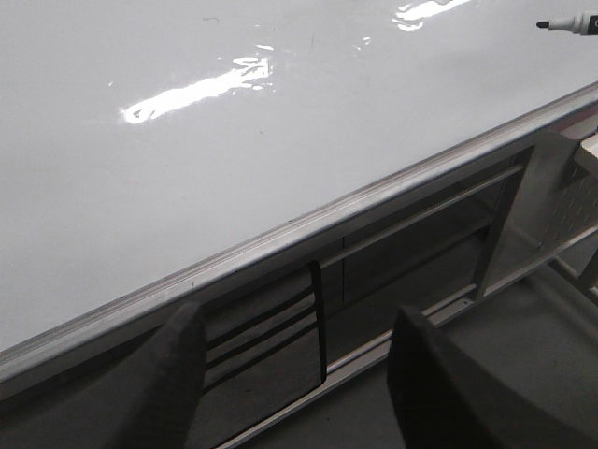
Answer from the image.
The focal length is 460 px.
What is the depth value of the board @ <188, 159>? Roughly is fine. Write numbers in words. Three hundred thirty-four millimetres.
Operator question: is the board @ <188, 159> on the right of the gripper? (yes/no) No.
